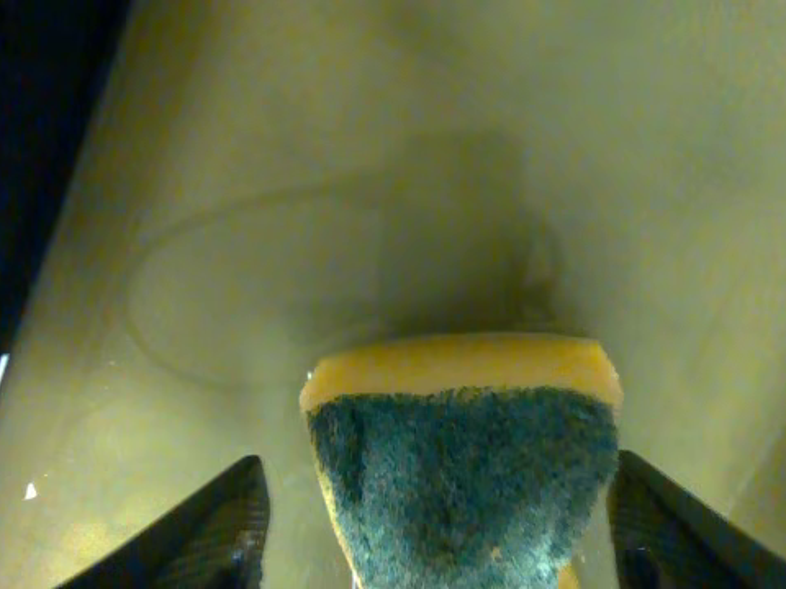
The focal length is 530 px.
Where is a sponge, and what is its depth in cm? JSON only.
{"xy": [464, 439], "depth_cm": 8.0}
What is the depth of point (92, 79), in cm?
9.7
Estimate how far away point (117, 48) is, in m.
0.097
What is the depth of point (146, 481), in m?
0.113
